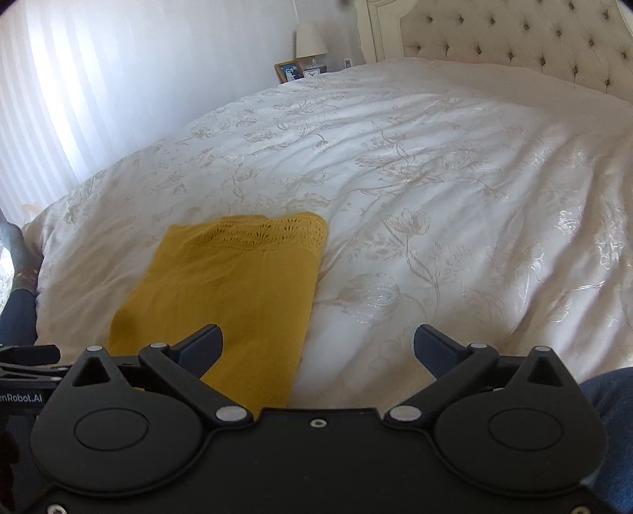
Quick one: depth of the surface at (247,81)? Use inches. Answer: 59.6 inches
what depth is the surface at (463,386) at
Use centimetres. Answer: 6.4 centimetres
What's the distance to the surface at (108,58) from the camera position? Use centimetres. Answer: 90.3 centimetres
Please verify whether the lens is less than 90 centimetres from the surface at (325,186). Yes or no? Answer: Yes
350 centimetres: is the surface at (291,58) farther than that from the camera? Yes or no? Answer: No
